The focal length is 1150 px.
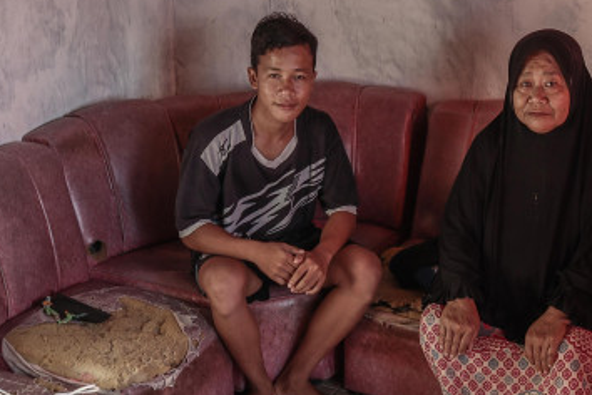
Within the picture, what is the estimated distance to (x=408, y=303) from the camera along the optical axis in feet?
12.5

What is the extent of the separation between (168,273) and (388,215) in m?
0.91

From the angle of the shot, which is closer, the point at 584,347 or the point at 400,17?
the point at 584,347

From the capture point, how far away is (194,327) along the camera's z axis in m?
3.53

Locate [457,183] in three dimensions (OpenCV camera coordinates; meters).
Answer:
(0.50, -0.04, 3.51)

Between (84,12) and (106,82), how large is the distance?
30 cm

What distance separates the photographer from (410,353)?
3735 mm

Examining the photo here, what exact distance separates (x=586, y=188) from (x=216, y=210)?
46.9 inches

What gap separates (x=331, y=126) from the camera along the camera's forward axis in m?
3.87

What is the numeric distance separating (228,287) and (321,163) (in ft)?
1.88

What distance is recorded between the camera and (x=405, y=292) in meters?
3.90

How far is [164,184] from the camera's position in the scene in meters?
4.24

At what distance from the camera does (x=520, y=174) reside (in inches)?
134

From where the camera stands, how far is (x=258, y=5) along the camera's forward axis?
4706 millimetres

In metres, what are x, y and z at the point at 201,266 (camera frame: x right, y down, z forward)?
(-0.30, 0.22, 3.64)

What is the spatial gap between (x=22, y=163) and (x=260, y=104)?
2.60 feet

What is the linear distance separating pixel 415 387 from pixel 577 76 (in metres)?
1.16

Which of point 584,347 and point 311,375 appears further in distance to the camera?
point 311,375

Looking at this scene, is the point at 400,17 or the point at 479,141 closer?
the point at 479,141

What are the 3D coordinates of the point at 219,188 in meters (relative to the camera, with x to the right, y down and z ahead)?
(-0.25, -0.03, 3.73)

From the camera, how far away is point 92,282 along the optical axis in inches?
153
